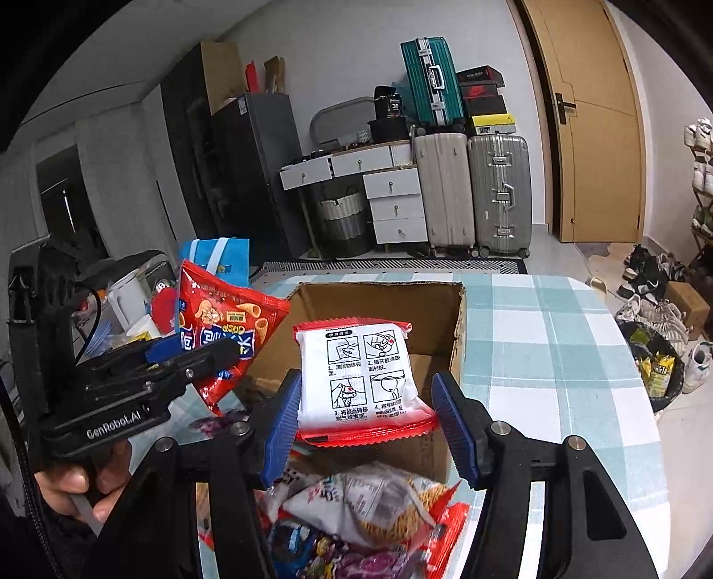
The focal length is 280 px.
> Is the spot at pixel 489,126 farther from the camera than the spot at pixel 461,499, or is it the other way around?
spot at pixel 489,126
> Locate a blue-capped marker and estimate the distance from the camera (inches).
no blue-capped marker in this image
> Of the red bag at pixel 223,325 and the spot at pixel 304,311, which one is farther from the camera?
spot at pixel 304,311
